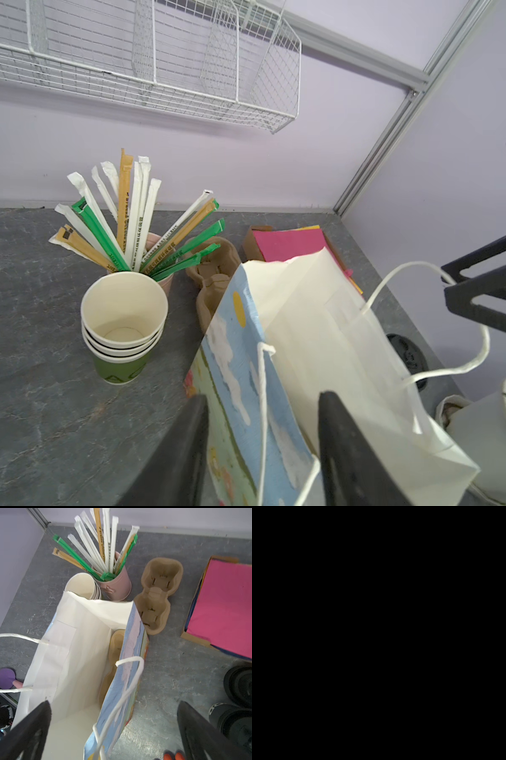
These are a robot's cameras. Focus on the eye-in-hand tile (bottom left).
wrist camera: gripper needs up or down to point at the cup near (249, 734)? down
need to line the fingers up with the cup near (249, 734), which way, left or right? right
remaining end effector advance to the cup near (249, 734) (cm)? 6.4
